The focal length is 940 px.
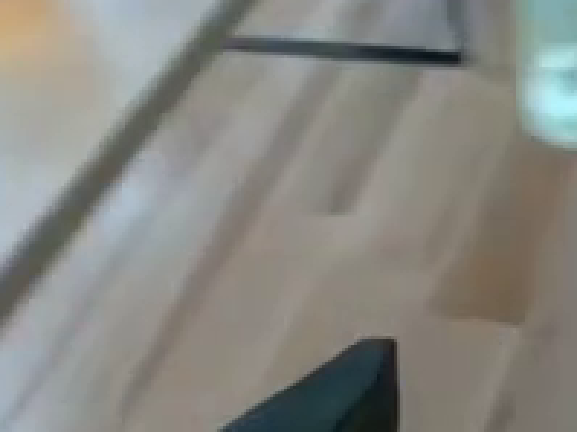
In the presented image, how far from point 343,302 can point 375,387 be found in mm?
299

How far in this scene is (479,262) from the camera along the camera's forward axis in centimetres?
38.3

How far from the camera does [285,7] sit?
564 mm

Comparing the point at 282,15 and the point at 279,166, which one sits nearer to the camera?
the point at 279,166

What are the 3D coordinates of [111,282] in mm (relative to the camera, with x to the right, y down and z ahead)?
(-73, 29, 437)

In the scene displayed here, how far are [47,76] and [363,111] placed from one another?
0.219 meters

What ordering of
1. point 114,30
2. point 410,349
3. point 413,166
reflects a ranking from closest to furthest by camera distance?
point 114,30 < point 410,349 < point 413,166

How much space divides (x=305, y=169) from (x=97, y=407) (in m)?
0.142

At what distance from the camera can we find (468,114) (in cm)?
45.2

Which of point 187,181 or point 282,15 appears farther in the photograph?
point 282,15

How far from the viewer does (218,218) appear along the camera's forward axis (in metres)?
0.448

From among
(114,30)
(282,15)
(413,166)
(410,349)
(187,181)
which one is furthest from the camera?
(282,15)

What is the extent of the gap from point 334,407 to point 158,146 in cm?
42.1

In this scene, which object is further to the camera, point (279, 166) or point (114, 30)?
point (279, 166)

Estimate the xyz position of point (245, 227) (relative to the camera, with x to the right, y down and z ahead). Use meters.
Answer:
(-0.017, 0.005, 0.438)

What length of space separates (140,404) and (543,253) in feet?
0.551

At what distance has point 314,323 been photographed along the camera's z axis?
0.386 metres

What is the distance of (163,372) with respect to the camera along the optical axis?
1.281 ft

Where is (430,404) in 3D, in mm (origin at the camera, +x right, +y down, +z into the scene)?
(52, 69, 342)

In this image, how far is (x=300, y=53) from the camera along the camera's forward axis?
1.729 ft

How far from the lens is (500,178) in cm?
41.5

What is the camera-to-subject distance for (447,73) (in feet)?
1.572

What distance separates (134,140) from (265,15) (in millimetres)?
319
